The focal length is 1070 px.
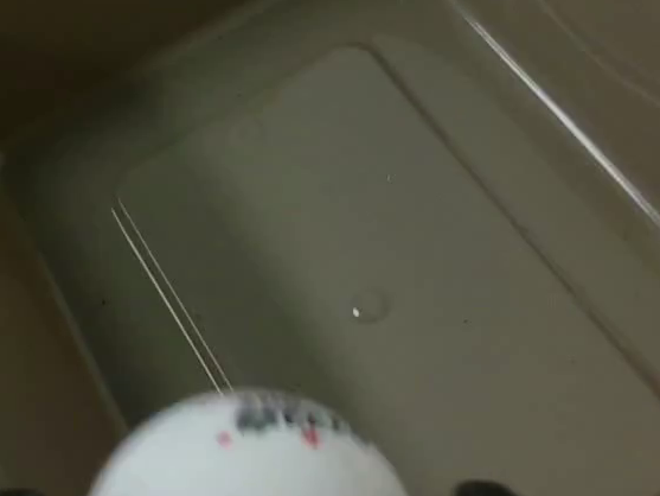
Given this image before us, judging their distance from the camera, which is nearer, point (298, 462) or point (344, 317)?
point (298, 462)

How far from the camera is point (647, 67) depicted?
301 mm

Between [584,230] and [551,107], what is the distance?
44mm

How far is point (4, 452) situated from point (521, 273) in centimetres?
16.0

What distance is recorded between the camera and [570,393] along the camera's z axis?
0.985ft

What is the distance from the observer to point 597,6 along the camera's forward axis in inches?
12.18

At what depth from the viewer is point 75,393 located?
29.4 cm

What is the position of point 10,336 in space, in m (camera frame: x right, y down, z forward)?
(-0.084, 0.023, 0.274)

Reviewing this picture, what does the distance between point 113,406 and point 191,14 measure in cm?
13.6

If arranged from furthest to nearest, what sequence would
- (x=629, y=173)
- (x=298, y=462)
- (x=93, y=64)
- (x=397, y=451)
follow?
1. (x=93, y=64)
2. (x=629, y=173)
3. (x=397, y=451)
4. (x=298, y=462)

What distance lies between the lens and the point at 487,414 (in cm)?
29.9

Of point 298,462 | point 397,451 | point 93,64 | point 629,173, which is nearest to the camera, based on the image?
point 298,462

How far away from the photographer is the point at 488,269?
32.0 centimetres

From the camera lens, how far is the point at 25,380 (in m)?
0.27

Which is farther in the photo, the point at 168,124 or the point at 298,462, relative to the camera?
the point at 168,124

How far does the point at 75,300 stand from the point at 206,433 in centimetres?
22.7

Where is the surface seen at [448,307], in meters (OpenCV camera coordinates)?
(0.034, 0.017, 0.315)

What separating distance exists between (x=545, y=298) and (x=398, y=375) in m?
0.05

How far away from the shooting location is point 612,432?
29.4 centimetres

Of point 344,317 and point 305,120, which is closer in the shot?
point 344,317

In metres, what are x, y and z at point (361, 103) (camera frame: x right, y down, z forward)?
(0.010, -0.046, 0.351)

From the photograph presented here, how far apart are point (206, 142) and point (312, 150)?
0.114 feet

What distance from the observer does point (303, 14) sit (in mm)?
370
